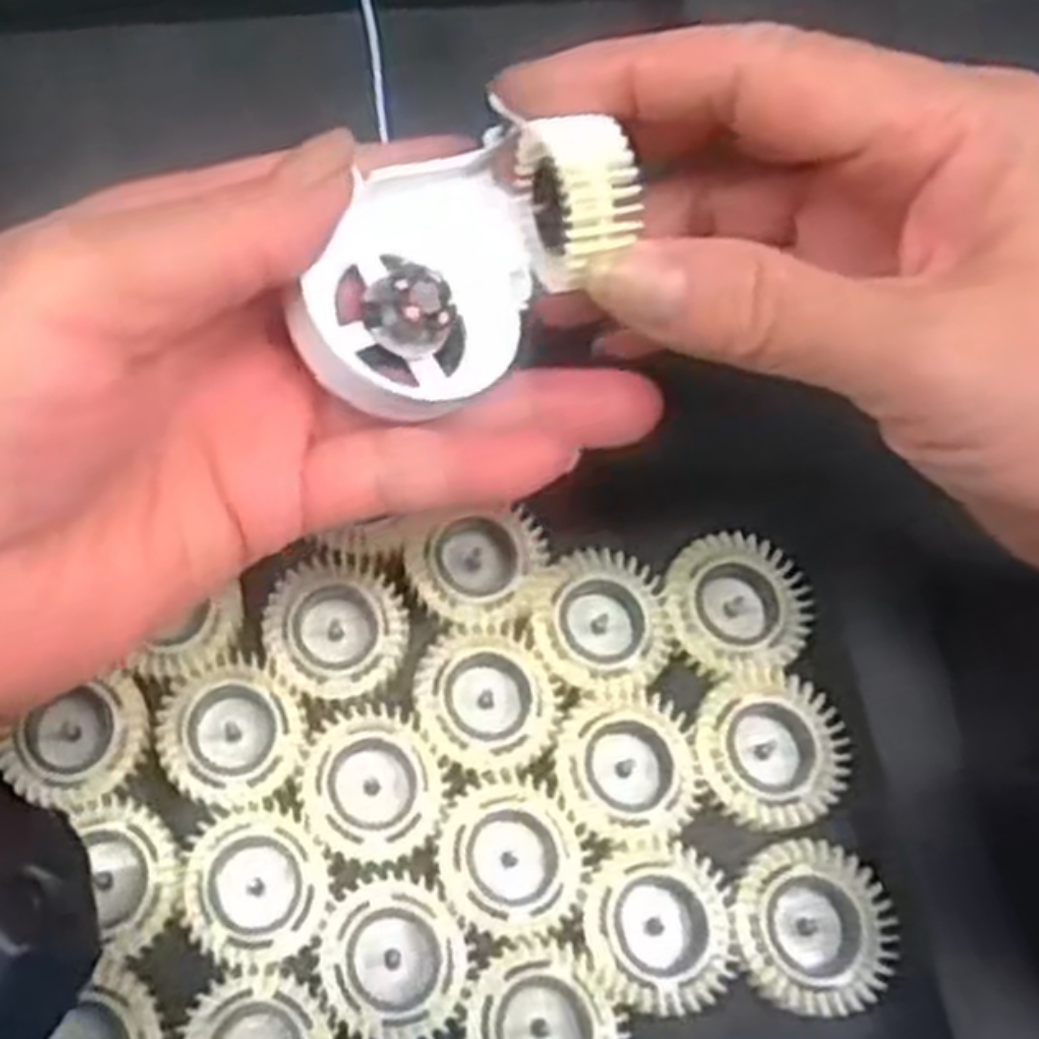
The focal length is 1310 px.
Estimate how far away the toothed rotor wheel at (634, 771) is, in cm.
27.8
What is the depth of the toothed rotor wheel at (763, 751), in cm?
28.3
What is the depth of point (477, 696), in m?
0.284
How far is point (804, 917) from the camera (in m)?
0.264
